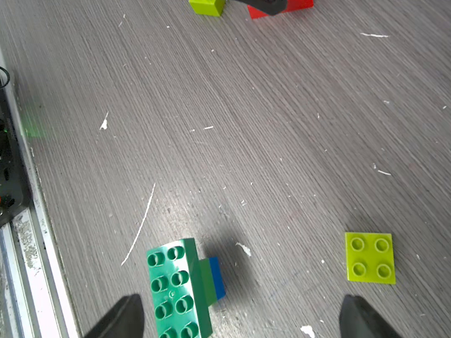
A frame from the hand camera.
measured depth of the partly built carrot	19.3 centimeters
the lime square plate aperture needed	3.2 centimeters
the lime square plate range from camera	20.2 centimeters
